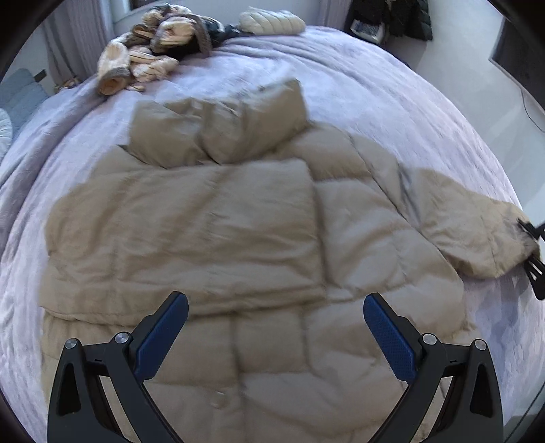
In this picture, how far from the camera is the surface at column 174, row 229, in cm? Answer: The depth is 16.6 centimetres.
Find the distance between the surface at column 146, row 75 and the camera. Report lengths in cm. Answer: 35.4 centimetres.
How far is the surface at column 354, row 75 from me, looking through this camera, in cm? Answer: It's roughly 40.1 centimetres from the lens.
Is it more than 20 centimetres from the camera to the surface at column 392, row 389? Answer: No.
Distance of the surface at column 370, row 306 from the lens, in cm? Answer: Roughly 9.5 centimetres from the viewpoint.
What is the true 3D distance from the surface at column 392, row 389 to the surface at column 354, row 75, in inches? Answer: Straight line: 24.2 inches.
